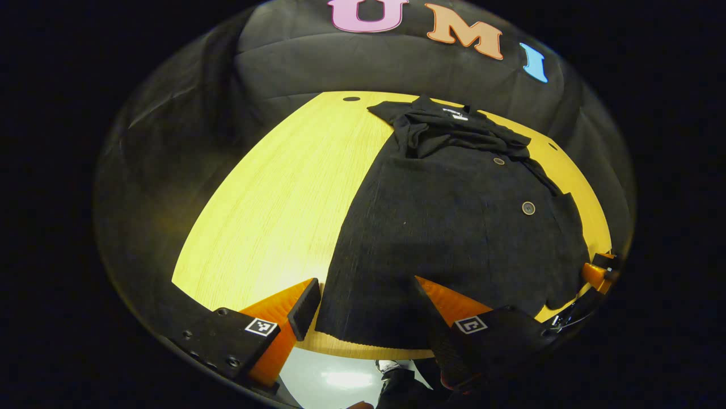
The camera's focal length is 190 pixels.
### Which of these two is further from the camera: the garment seen at 454,227, point 209,207?
point 209,207

### what is distance of point 374,126 to the camera
Give it in millimeters. Just the number.
320

### Quick one: point 325,222 nearer the lens than point 349,258?
nope

### Roughly how far is point 293,78 from point 209,207 in the actual scene in millimeters? Just the number.
666

